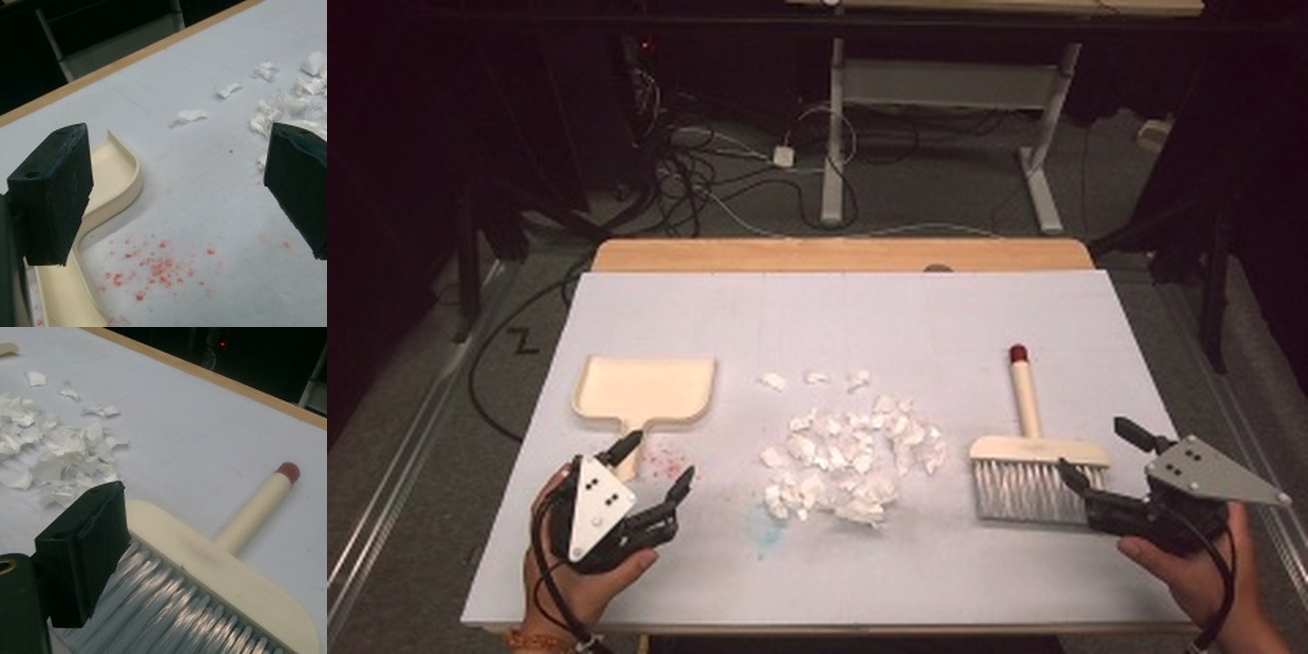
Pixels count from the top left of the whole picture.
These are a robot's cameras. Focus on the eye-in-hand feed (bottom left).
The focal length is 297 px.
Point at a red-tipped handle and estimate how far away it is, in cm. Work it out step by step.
Position in the image: (259, 507)
Endpoints: (250, 499), (268, 515)
Size in pixels = √((268 − 250)² + (515 − 499)²) = 24 px
Real size ≈ 2.2 cm
Depth = focal length × real size ÷ size in pixels = 297 × 2.2 ÷ 24 = 27.2 cm
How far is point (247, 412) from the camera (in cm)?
41.2
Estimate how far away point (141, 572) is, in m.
0.196
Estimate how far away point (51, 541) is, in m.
0.064
